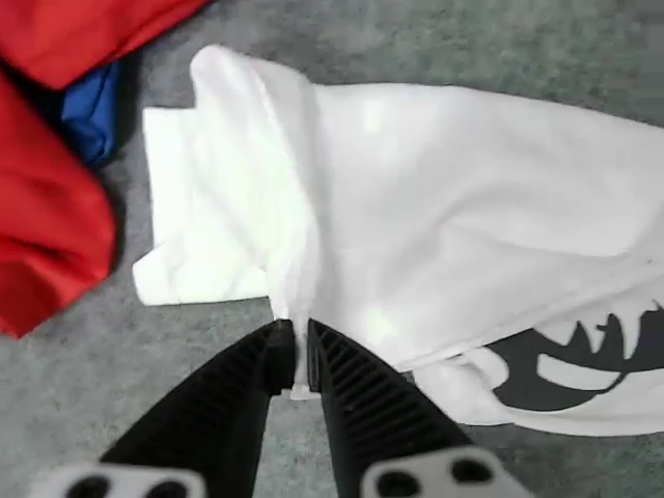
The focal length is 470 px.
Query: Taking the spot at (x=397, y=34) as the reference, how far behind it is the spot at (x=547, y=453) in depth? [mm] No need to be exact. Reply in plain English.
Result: Seen from the camera, the spot at (x=547, y=453) lies further off than the spot at (x=397, y=34) by about 46 millimetres.
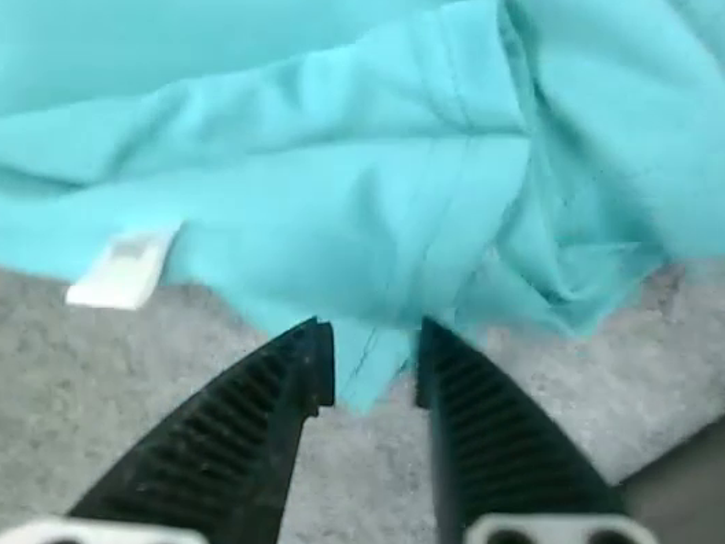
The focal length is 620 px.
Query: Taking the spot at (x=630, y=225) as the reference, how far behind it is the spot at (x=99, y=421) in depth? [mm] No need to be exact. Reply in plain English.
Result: Seen from the camera, the spot at (x=99, y=421) lies further off than the spot at (x=630, y=225) by about 51 millimetres.
